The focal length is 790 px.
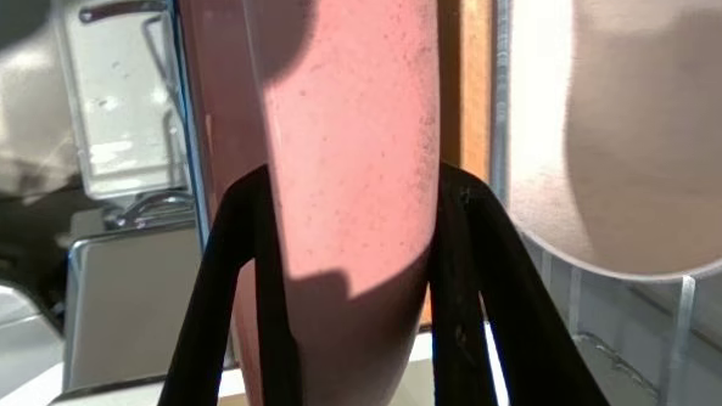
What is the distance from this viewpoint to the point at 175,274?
0.339 m

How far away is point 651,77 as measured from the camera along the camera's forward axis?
0.257m

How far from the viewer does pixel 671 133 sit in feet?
0.841

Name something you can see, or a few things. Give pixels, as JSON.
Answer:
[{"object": "pink plate", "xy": [306, 29]}]

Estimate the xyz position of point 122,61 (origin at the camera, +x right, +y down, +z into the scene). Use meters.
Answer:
(-0.176, -0.104, 0.573)

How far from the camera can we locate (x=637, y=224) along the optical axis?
258 millimetres

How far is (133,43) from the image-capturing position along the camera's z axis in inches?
22.49

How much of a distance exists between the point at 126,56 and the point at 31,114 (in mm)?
209

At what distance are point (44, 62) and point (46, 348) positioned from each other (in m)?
0.286

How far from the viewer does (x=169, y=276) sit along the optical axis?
1.106 ft

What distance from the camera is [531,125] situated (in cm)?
27.6

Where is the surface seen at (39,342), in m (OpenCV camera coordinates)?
(-0.238, 0.103, 0.564)

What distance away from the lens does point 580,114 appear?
272 millimetres
